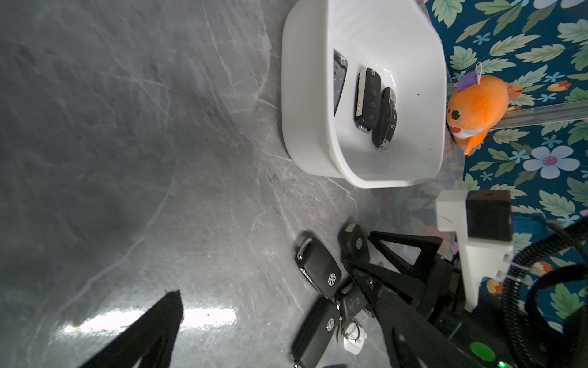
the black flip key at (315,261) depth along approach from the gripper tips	8.3 centimeters
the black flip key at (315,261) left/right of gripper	right
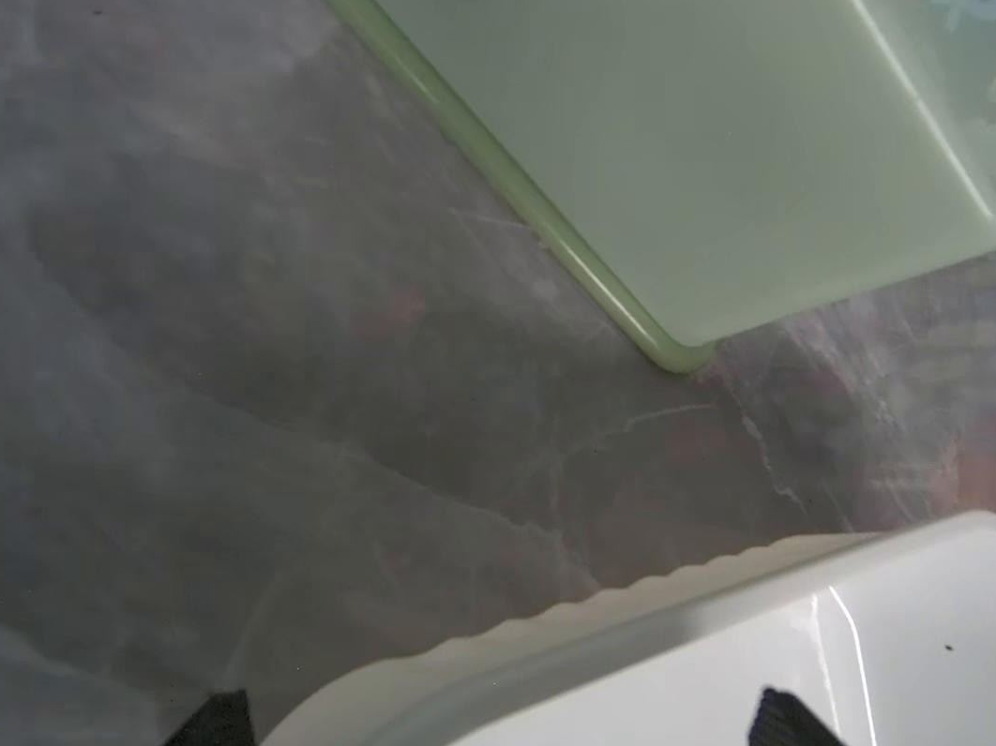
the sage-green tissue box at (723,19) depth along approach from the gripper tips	7.7 centimeters
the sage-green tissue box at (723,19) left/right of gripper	right
